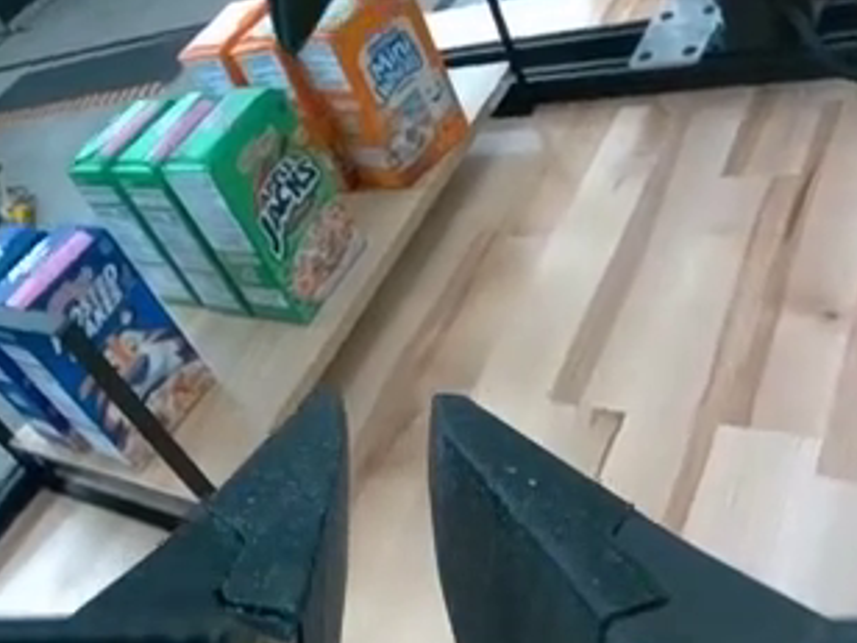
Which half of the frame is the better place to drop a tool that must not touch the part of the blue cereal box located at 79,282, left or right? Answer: right
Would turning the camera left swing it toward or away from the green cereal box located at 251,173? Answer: toward
